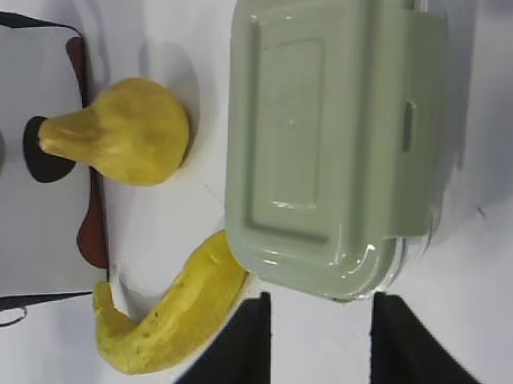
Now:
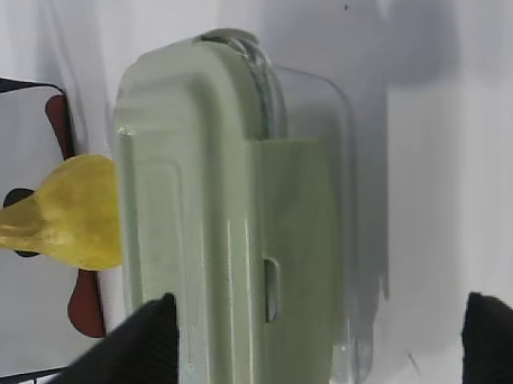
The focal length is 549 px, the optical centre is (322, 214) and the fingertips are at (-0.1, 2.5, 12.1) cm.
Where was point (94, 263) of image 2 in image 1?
[139, 176]
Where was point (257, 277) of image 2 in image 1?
[400, 115]
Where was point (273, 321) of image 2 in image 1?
[407, 151]
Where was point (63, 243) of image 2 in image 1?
[118, 151]
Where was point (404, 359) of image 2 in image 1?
[473, 213]
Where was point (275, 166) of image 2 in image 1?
[421, 32]
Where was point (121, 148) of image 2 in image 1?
[249, 37]
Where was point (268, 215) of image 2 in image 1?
[413, 68]
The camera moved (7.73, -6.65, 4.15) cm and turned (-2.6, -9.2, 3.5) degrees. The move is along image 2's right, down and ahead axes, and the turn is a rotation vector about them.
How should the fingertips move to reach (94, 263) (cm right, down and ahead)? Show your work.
Same point in image 1: (139, 176)
Lens distortion: small
Corrected for the turn = (139, 176) rotated by (2.6, 9.2, -3.5) degrees = (230, 161)
Shift in x = 230 - 94 = 136 px
Pixels from centre = 230 - 322 = -92 px
Depth = (focal length · move right - pixels from centre · move ahead) / shift = (549 · 7.73 - (-92) · 4.15) / 136 = (4243.77 - (-381.8)) / 136 = 4625.57 / 136 = 34.0 cm
Right of the camera = (x - centre x) · depth / focal length = (94 - 322) · 34.0 / 549 = -14.1 cm
Down from the camera = (y - centre y) · depth / focal length = (263 - 214) · 34.0 / 549 = 3.0 cm
Offset = (right, down, depth) - fingertips = (-14.1, 3.0, 34.0) - (-0.1, 2.5, 12.1) = (-14.0, 0.5, 21.9) cm
Would closing now pinch that exact spot? no
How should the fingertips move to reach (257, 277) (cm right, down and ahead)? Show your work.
Same point in image 1: (400, 115)
Lens distortion: small
Corrected for the turn = (400, 115) rotated by (2.6, 9.2, -3.5) degrees = (487, 77)
Shift in x = 487 - 257 = 230 px
Pixels from centre = 487 - 322 = 165 px
Depth = (focal length · move right - pixels from centre · move ahead) / shift = (549 · 7.73 - 165 · 4.15) / 230 = (4243.77 - 684.75) / 230 = 3559.02 / 230 = 15.5 cm
Right of the camera = (x - centre x) · depth / focal length = (257 - 322) · 15.5 / 549 = -1.8 cm
Down from the camera = (y - centre y) · depth / focal length = (277 - 214) · 15.5 / 549 = 1.8 cm
Offset = (right, down, depth) - fingertips = (-1.8, 1.8, 15.5) - (-0.1, 2.5, 12.1) = (-1.7, -0.7, 3.4) cm
Would closing now pinch that exact spot? no
